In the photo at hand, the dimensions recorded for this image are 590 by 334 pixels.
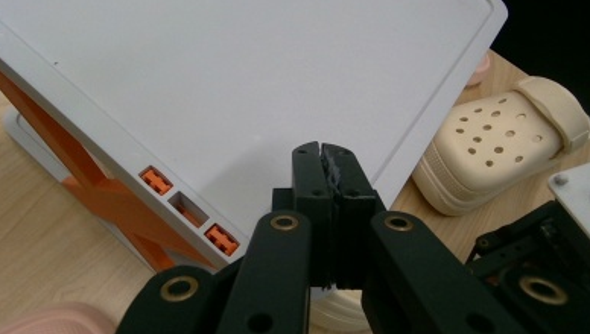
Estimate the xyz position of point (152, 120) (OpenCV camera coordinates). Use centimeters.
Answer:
(-4.8, -1.6, 11.0)

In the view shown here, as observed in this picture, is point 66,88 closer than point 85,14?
Yes

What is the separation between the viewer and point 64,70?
10.9 cm

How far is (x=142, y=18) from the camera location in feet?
0.428

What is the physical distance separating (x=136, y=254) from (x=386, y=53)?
21.6 centimetres

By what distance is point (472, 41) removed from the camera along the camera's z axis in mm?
184

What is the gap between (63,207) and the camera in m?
0.245

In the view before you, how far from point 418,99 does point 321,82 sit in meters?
0.046

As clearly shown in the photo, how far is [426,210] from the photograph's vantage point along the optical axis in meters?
0.334

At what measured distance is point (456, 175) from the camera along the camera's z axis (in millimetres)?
295

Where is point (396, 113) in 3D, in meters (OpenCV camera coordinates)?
(0.043, -0.023, 0.143)

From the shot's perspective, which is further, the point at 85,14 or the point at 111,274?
the point at 111,274

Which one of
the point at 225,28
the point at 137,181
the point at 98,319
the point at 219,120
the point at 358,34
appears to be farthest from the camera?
the point at 98,319

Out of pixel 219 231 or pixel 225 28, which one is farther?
pixel 225 28

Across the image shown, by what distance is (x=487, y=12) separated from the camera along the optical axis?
0.678 ft

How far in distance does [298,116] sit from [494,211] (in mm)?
322

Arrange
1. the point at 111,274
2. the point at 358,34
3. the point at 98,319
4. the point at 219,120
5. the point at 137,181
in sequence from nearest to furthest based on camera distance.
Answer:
the point at 137,181 < the point at 219,120 < the point at 358,34 < the point at 98,319 < the point at 111,274

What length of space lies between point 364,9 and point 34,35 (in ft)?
0.481

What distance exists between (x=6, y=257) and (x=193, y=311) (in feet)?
0.821

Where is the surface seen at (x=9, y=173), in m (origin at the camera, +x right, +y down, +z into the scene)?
(-0.218, 0.005, 0.246)

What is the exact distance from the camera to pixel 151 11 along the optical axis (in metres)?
0.134

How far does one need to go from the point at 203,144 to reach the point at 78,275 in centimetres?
18.7

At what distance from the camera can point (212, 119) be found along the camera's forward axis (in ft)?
0.382
